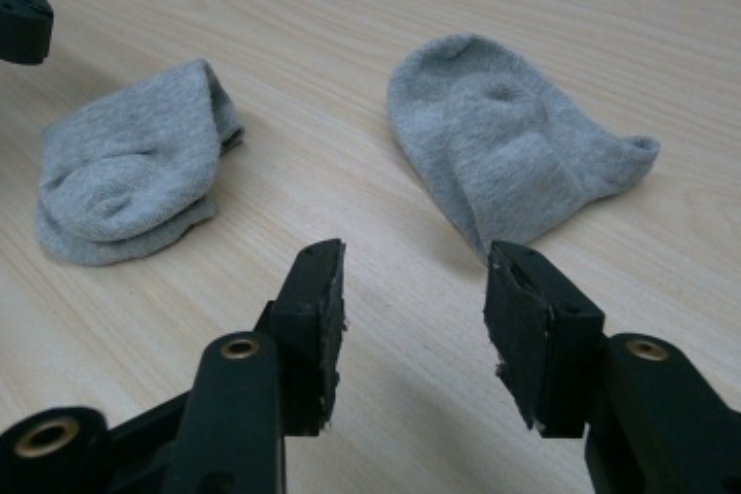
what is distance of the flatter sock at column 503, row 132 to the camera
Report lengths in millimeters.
146 millimeters
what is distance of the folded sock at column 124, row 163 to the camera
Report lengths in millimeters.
171 millimeters
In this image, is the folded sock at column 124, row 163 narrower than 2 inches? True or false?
false
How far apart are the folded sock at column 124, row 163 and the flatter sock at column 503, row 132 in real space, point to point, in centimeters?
14.0 centimeters
